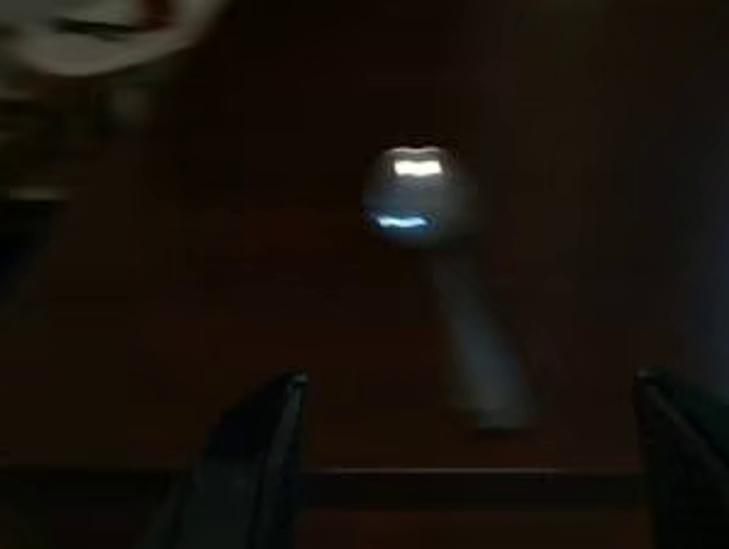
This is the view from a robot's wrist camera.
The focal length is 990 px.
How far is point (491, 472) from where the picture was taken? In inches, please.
~12.4in.
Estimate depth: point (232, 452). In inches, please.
~3.5in.
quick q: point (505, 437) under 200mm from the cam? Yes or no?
No.
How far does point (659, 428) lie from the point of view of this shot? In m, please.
~0.098m.
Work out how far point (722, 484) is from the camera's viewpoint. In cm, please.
~8.4cm.
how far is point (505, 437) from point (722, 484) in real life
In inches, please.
~9.6in.
